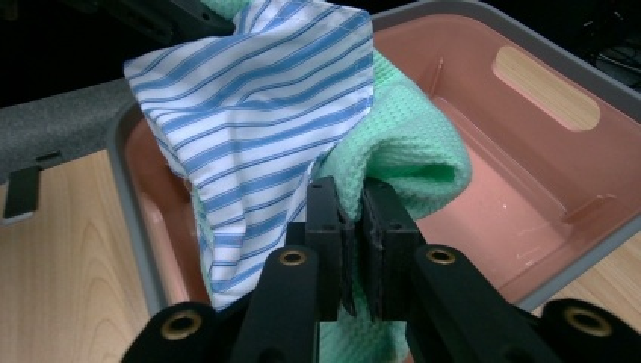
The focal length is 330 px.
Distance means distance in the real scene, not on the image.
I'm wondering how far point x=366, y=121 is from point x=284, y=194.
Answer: approx. 3.5 cm
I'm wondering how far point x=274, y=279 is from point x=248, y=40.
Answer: approx. 9.2 cm
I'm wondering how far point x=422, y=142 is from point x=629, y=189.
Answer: approx. 18.7 cm
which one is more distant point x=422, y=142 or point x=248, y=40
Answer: point x=248, y=40
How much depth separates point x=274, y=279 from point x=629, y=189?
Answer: approx. 13.1 cm
